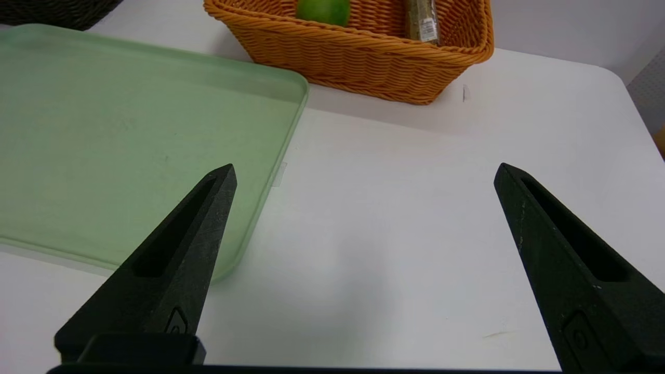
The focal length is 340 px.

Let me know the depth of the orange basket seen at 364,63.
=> 35.4 centimeters.
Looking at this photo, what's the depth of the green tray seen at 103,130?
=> 33.7 centimeters.
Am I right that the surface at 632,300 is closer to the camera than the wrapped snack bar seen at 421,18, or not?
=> Yes.
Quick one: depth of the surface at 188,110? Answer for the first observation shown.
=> 36.4 centimeters.
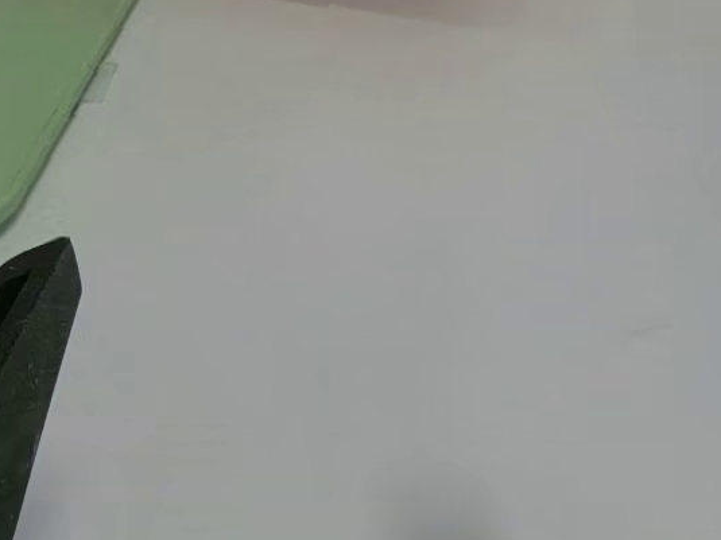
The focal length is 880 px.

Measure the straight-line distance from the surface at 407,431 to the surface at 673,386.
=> 8.3 centimeters.
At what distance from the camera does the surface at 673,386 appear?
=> 25.3 centimeters.
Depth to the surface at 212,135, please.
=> 32.5 centimeters.
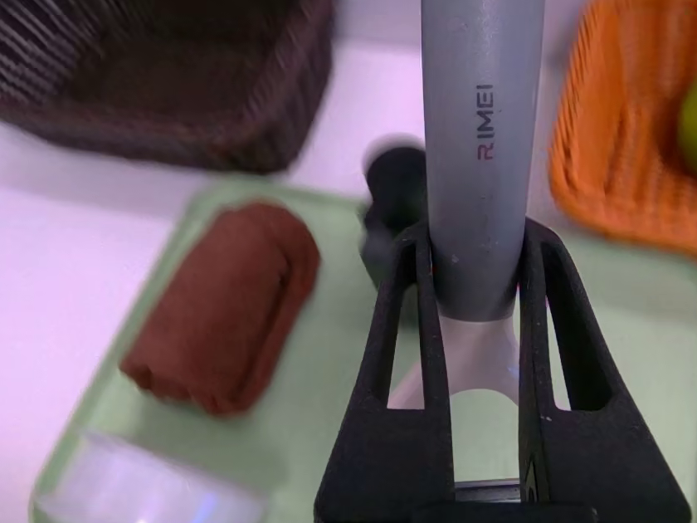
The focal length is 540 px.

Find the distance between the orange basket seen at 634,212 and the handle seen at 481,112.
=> 19.5 centimeters.
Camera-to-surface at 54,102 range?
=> 53.9 centimeters.
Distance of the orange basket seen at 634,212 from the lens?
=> 26.3 centimeters.
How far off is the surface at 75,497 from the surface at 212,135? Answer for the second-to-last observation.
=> 16.5 centimeters.
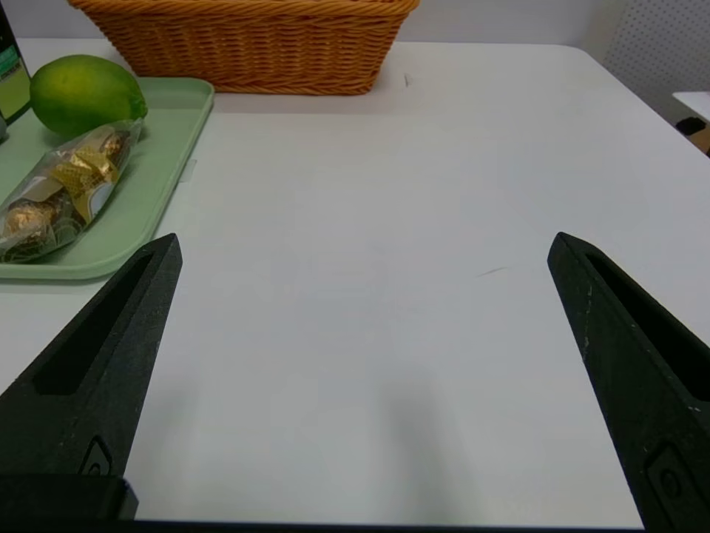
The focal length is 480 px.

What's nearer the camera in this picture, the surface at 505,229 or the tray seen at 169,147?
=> The surface at 505,229.
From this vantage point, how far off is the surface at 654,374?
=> 8.7 centimeters.
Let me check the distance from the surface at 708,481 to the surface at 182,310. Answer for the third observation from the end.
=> 14.9 centimeters.
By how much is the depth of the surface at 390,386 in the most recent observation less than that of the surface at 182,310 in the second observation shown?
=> 4.0 centimeters.
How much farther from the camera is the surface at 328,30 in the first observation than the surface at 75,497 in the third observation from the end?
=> 12.2 centimeters.
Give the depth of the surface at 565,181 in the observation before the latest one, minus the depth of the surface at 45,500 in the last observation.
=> 22.5 centimeters.
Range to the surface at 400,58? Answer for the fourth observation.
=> 54.6 centimeters.
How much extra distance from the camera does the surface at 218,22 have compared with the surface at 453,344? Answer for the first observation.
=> 24.8 centimeters.
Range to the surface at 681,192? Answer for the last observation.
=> 35.3 centimeters.
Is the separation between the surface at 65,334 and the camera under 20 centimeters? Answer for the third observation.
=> No.
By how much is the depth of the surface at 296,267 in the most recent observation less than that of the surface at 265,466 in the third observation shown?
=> 6.7 centimeters.
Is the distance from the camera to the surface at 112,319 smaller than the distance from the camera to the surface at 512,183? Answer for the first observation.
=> Yes.
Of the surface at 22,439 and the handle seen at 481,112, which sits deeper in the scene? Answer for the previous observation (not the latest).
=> The surface at 22,439.
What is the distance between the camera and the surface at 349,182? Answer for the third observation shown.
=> 43.3 centimeters.
